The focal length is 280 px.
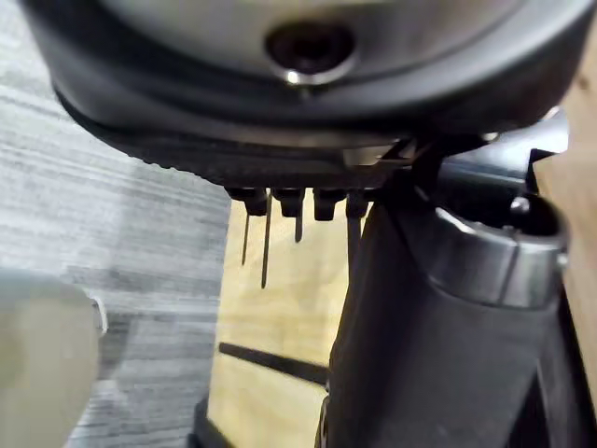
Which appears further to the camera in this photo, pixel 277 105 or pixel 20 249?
pixel 20 249

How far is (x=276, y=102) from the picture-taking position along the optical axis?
4.7 centimetres

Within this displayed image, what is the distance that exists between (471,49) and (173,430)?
643 millimetres

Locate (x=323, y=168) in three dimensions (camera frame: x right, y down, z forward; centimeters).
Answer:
(0.3, -1.6, 6.3)

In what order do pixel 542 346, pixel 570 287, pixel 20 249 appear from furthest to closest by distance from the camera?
1. pixel 20 249
2. pixel 570 287
3. pixel 542 346

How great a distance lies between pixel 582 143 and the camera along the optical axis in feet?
0.33

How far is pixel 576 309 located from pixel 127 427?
0.61m

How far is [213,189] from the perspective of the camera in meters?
0.60

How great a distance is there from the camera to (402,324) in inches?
1.99

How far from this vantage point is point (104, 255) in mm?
482

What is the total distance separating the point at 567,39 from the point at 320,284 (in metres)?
0.20

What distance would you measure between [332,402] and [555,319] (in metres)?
0.07

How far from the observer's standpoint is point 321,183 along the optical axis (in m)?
0.07

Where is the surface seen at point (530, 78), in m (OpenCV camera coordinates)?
(0.035, -0.025, 0.044)

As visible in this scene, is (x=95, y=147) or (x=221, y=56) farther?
(x=95, y=147)

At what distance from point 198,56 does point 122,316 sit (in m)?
0.56

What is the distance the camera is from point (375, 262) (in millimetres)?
59

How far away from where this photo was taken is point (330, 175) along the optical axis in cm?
6.7

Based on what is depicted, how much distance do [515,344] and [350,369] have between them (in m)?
0.03

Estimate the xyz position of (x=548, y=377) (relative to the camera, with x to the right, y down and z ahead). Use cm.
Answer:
(6.8, 4.0, 7.9)

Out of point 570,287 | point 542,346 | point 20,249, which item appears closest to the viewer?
point 542,346

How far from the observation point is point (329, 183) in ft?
0.23
